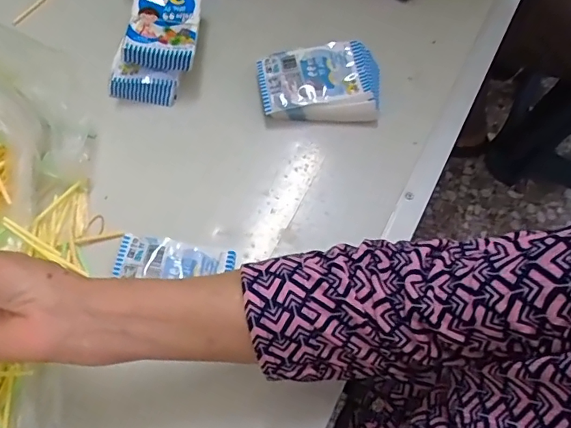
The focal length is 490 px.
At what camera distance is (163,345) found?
30.8cm

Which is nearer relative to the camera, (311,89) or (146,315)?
(146,315)

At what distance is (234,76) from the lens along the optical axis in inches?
20.46

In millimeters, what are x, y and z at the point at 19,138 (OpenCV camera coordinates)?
(-236, -68, 422)

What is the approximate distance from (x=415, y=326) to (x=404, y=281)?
0.094ft

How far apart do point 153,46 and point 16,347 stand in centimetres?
30.1

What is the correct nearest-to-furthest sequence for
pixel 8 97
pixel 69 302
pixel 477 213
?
pixel 69 302
pixel 8 97
pixel 477 213

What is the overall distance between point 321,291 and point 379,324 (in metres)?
0.042

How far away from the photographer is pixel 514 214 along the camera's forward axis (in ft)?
3.814

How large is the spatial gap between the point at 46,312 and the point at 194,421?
0.162 metres

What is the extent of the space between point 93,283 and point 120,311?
0.084 feet

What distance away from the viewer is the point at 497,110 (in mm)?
1256

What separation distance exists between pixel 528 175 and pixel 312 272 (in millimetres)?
991

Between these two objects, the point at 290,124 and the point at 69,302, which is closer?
the point at 69,302

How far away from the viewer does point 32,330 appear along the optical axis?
0.293 meters

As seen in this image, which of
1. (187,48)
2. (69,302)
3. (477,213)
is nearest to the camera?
(69,302)

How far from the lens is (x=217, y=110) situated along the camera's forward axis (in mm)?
504

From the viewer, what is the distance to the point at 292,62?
19.58 inches

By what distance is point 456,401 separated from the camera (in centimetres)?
33.0

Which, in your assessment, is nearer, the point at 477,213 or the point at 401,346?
the point at 401,346

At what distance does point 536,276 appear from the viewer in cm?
25.4

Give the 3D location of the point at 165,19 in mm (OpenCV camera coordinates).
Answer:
(-122, -197, 486)

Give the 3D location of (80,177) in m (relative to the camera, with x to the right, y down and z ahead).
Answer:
(-0.195, -0.035, 0.456)
